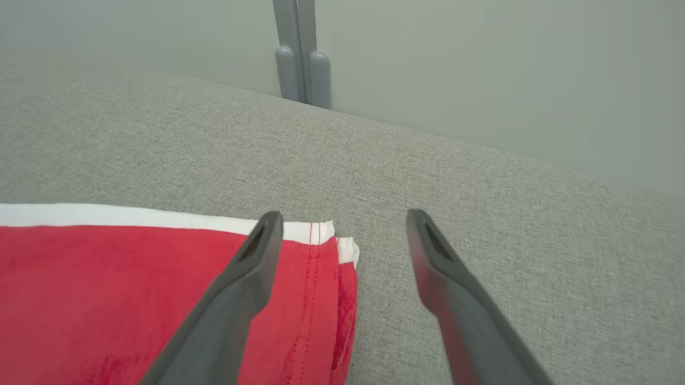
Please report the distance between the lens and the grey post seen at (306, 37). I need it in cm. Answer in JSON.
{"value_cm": 54.7}

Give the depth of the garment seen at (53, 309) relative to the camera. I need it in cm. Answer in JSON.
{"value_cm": 14.9}

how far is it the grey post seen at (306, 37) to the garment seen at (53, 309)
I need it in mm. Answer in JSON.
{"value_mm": 526}

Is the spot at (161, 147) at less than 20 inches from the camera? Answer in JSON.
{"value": true}

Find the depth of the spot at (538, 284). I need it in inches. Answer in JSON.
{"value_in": 7.6}

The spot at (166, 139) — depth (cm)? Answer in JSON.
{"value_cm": 24.7}

